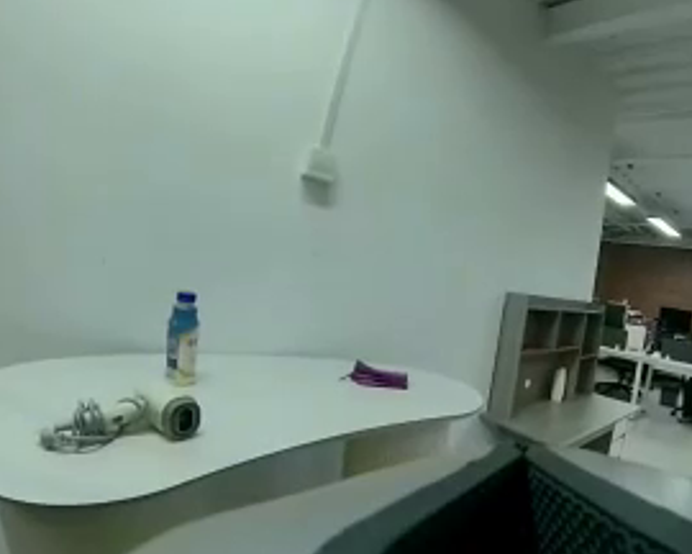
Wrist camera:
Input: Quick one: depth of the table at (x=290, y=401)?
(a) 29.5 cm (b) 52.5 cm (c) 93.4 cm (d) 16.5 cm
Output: c
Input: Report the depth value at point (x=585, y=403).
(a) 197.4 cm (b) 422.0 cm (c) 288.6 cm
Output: a
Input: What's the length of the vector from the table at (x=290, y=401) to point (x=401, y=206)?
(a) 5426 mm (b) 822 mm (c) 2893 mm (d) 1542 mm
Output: b
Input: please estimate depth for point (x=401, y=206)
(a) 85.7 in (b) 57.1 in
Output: b
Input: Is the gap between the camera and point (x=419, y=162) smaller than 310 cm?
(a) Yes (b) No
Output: a
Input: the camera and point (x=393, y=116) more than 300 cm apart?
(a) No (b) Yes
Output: a
